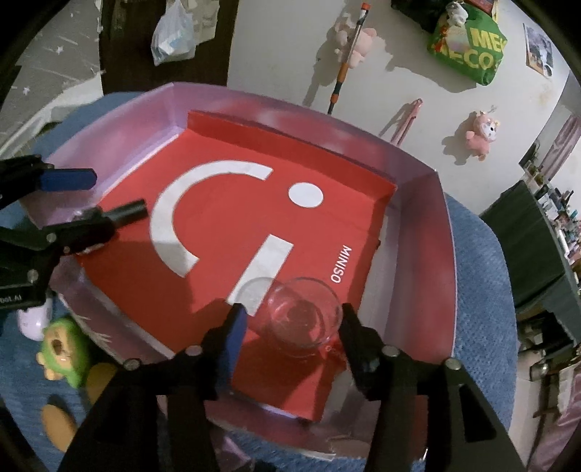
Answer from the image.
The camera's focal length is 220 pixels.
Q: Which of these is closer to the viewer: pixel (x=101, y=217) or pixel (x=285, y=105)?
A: pixel (x=101, y=217)
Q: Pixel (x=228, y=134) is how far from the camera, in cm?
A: approx. 22 cm
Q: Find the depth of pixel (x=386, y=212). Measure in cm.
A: approx. 21 cm
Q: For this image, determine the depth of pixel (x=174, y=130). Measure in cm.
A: approx. 23 cm
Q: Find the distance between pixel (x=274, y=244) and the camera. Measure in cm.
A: approx. 17 cm
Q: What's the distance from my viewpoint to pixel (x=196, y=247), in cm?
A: approx. 16 cm
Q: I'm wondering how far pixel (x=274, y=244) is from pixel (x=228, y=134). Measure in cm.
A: approx. 15 cm
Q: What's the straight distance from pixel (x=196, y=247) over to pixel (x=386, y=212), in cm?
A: approx. 18 cm
